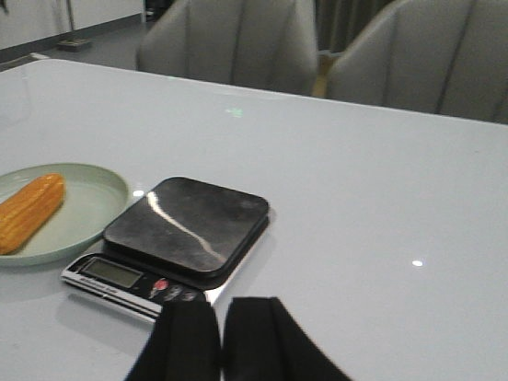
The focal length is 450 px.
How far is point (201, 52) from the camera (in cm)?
123.8
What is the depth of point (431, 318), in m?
0.402
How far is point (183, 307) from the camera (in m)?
0.110
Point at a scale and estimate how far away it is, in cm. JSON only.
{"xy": [181, 241], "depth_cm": 43.5}
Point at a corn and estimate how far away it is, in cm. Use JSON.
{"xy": [12, 223], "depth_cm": 46.5}
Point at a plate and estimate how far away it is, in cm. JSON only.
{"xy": [98, 193], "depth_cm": 57.0}
